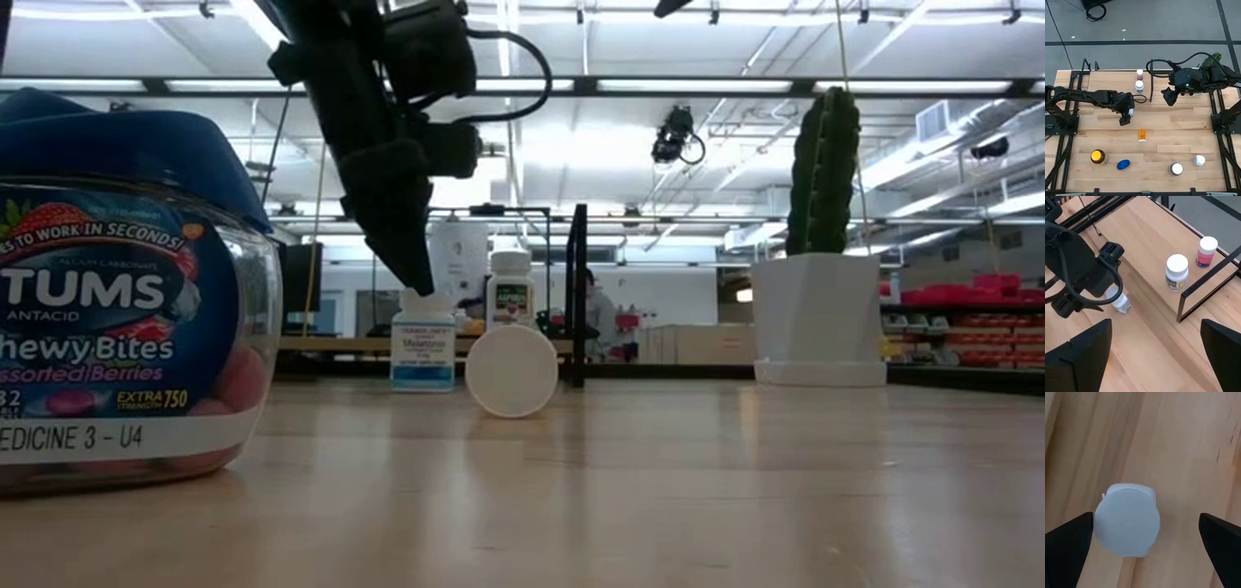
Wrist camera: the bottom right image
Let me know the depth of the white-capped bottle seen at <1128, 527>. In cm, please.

9.9 cm

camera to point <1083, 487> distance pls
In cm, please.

18.6 cm

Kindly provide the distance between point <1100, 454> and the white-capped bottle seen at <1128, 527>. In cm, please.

11.4 cm

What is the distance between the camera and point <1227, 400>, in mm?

194 mm

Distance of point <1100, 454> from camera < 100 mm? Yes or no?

no

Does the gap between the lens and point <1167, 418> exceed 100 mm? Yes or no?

yes

